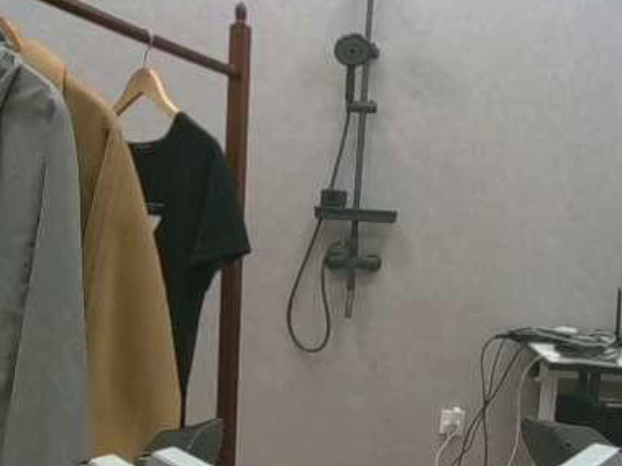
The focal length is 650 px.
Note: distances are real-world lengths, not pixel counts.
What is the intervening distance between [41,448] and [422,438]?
1781mm

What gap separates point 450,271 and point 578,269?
447 millimetres

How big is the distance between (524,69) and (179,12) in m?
1.212

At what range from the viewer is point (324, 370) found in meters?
2.313

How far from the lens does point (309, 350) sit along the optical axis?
231.6 centimetres

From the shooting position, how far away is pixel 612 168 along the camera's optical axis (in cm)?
221.0

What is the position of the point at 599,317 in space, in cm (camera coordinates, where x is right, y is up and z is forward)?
(102.0, -29.8, 221.9)

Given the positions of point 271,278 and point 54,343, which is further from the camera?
point 271,278

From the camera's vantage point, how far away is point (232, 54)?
4.869ft

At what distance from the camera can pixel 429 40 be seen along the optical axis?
226.4 cm

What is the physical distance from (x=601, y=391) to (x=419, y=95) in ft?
3.742

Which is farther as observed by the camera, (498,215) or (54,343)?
(498,215)

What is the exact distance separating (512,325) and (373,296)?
50.5cm

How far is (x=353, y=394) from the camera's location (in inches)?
90.71

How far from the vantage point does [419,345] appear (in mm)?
2280

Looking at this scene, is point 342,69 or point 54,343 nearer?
point 54,343

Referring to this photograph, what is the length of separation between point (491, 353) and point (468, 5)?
1.209m

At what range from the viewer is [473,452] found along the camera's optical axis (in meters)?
2.258

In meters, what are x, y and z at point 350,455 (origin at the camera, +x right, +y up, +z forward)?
(0.145, -0.813, 2.308)

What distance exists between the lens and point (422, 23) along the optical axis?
226.6 centimetres

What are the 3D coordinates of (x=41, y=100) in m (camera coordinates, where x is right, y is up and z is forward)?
(-0.313, 0.153, 0.783)
